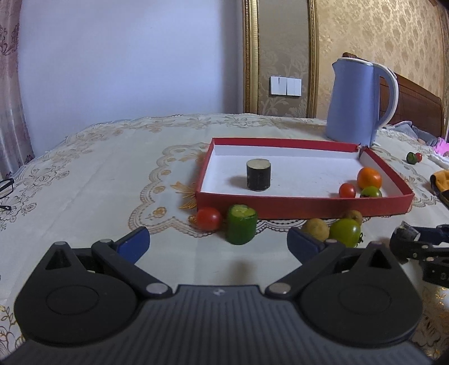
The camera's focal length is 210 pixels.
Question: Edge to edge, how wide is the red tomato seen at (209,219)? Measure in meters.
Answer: ~0.03 m

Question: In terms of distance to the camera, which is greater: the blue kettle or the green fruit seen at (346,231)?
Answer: the blue kettle

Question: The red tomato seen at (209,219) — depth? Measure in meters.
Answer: ~0.21 m

